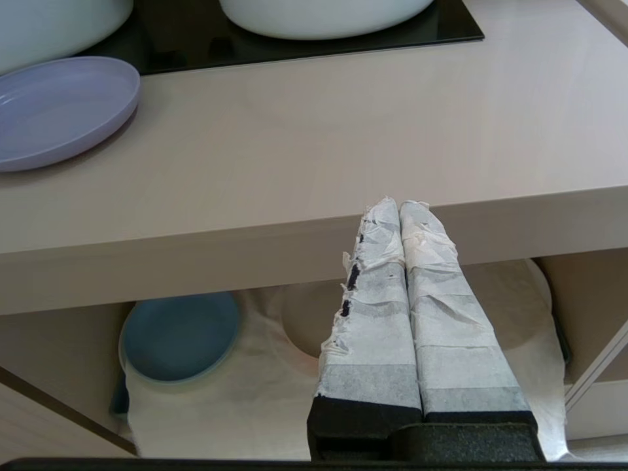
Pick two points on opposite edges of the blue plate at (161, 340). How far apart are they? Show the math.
Real size ≈ 19.7 cm
Endpoints: (121, 345), (236, 333)
Apparent size = sqrt((236 - 121)^2 + (345 - 333)^2) = 116 px
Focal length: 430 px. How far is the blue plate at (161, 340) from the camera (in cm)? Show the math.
Distance from the camera = focal length * real size / apparent size = 430 * 19.7 / 116 = 73.0 cm
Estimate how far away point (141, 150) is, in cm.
40.8
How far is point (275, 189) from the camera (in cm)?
36.3
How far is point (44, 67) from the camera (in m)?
0.48
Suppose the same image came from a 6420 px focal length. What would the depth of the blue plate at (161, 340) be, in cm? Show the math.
Distance from the camera = focal length * real size / apparent size = 6420 * 19.7 / 116 = 1090.3 cm
